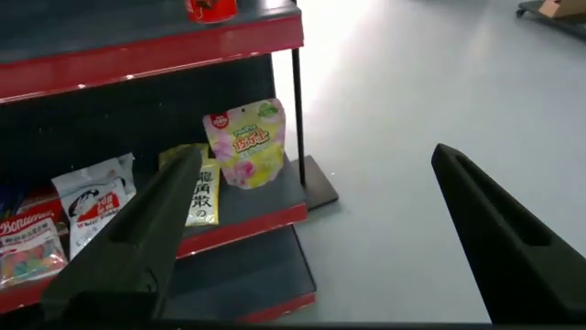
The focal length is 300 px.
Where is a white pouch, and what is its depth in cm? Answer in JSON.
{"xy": [92, 196], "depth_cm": 67.9}
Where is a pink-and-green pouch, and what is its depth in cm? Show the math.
Position in the image: (245, 141)
Opposite edges: (215, 155), (284, 137)
Span in pixels = sqrt((284 - 215)^2 + (155 - 137)^2) = 71 px
True span: about 16.0 cm
Depth = focal length * true span / span in pixels = 300 * 16.0 / 71 = 67.6 cm
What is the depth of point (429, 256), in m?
1.19
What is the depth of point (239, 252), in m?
1.07
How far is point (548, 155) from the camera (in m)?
1.58
